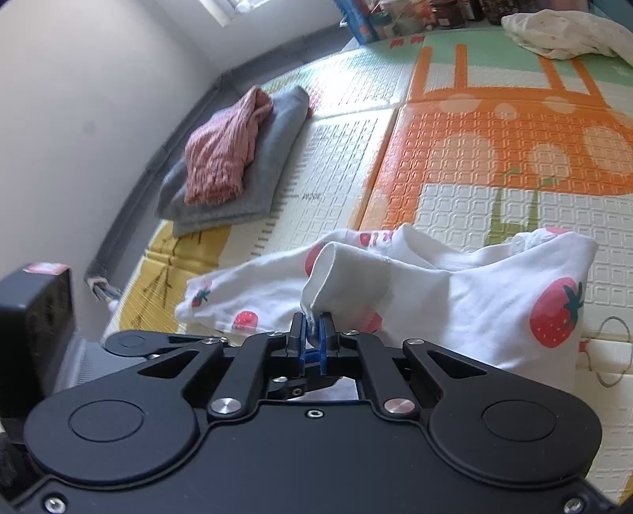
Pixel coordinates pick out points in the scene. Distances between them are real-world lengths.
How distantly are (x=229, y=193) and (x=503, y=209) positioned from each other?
1.108 feet

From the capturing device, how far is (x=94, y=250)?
46.69 inches

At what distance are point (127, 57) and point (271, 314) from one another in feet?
5.84

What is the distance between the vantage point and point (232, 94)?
1.81 meters

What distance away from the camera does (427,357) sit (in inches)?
2.98

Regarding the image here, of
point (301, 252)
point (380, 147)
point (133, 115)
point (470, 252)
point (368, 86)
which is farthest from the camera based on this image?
point (133, 115)

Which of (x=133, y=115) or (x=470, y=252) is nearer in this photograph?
(x=470, y=252)

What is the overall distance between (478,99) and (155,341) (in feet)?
1.43

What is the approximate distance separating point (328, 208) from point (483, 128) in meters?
0.21

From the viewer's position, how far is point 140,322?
0.45m

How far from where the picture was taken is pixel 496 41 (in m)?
0.37

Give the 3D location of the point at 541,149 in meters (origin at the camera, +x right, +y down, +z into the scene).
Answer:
(0.235, -0.100, 0.225)

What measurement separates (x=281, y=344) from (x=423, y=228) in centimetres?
20.5

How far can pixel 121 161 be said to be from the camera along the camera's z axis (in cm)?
127.2

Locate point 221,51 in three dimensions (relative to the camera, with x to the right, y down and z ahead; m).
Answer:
(-0.597, -1.256, 1.530)

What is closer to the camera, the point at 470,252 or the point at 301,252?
the point at 470,252

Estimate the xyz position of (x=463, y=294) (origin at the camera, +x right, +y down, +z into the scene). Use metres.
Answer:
(0.096, 0.032, 0.172)

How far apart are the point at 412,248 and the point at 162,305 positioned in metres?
0.40

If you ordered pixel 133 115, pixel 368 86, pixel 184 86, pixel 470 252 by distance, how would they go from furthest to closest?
pixel 184 86
pixel 133 115
pixel 368 86
pixel 470 252

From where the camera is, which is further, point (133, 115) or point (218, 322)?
point (133, 115)

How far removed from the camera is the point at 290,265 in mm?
308

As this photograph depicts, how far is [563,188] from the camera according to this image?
196 mm

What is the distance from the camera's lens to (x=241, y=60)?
1565 mm
